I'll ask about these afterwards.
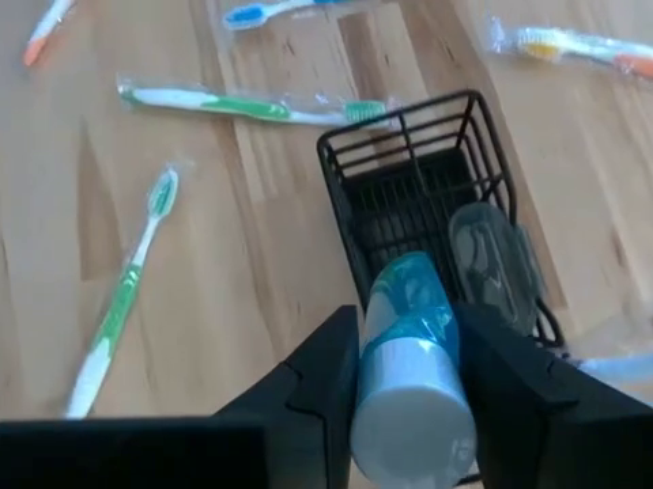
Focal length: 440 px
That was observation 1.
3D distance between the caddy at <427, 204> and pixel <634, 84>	0.156 m
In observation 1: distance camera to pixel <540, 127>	0.272 m
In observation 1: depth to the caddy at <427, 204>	0.271 m
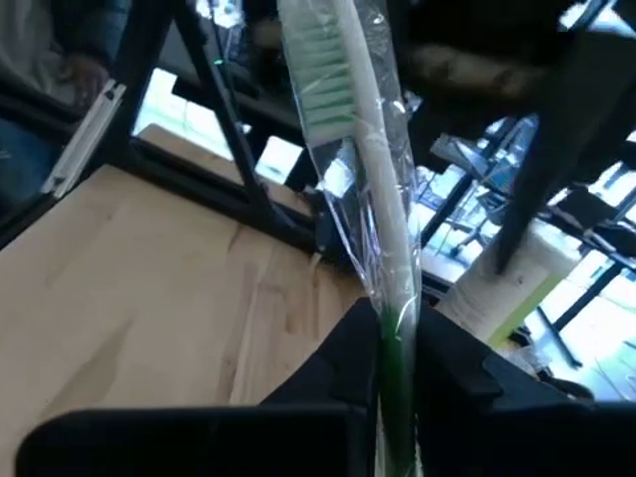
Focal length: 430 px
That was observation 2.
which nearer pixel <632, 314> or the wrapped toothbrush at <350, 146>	the wrapped toothbrush at <350, 146>
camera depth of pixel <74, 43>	1.186 m
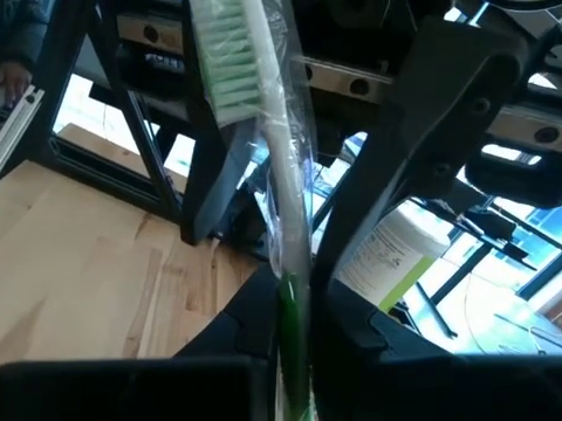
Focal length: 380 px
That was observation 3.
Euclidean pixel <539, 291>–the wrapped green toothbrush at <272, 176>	5.197 m
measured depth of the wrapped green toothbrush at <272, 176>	0.092 m
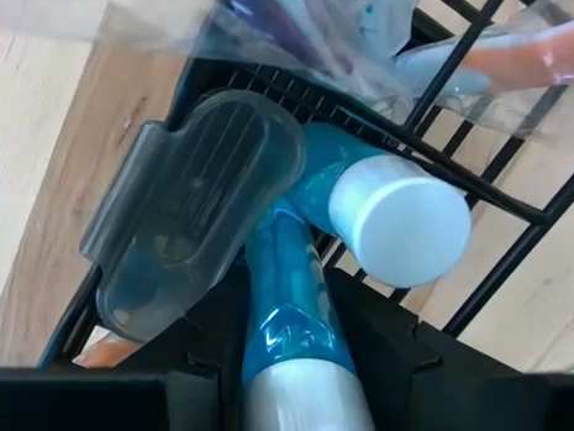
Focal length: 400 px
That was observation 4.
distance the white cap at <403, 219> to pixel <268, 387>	0.038 m
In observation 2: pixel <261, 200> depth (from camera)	0.617 m
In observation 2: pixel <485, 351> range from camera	0.072 m
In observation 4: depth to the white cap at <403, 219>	0.075 m
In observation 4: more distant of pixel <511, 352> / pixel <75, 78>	pixel <511, 352>
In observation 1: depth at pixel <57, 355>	0.308 m
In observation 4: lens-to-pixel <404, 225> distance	0.075 m
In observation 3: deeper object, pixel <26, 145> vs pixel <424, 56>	pixel <26, 145>
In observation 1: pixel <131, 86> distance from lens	0.321 m
